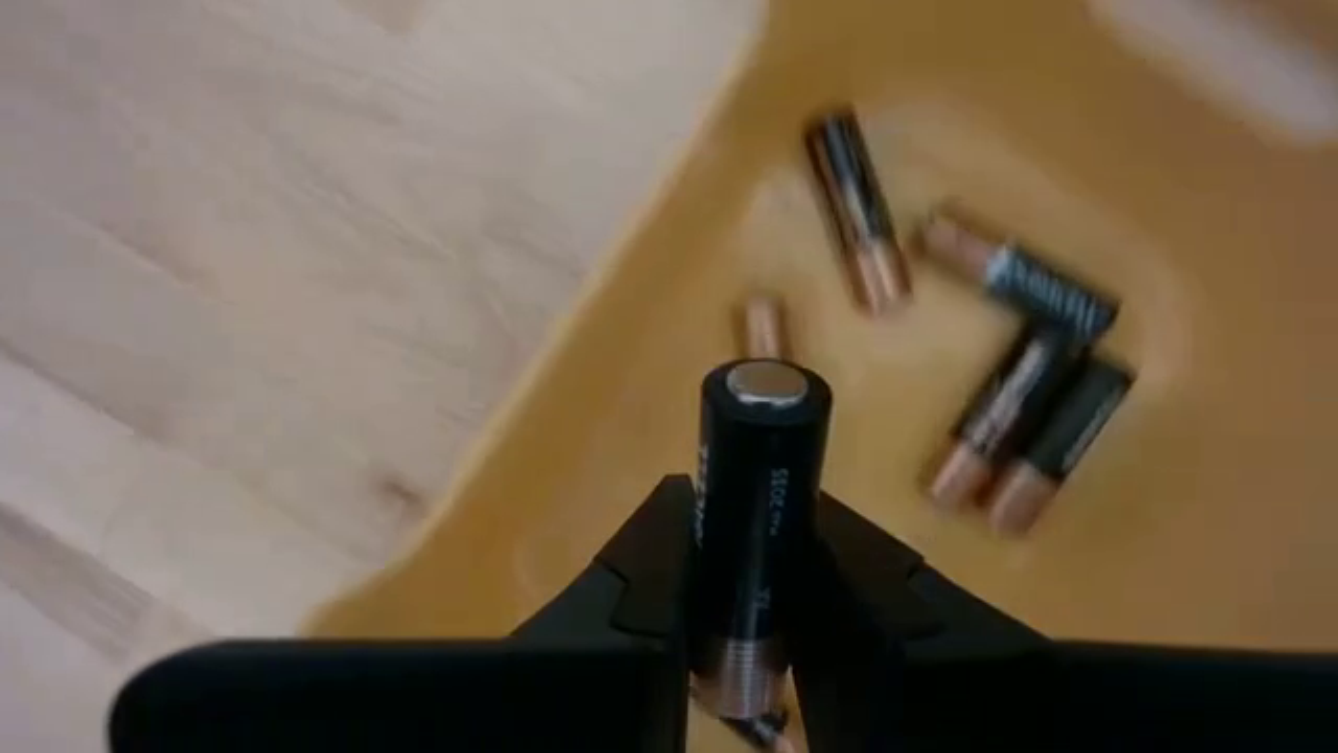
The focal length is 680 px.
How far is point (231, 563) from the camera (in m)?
0.206
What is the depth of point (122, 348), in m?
0.203
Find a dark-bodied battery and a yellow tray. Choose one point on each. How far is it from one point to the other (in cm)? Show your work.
Dark-bodied battery: pixel (764, 396), depth: about 7.8 cm
Yellow tray: pixel (1060, 118), depth: about 16.6 cm
Difference in the image plane: about 10.8 cm
Depth difference = 16.6 - 7.8 = 8.8 cm
Distance = sqrt(difference in the image plane^2 + depth difference^2) = sqrt(10.8^2 + 8.8^2) = 13.9 cm
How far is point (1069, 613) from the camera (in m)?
0.176
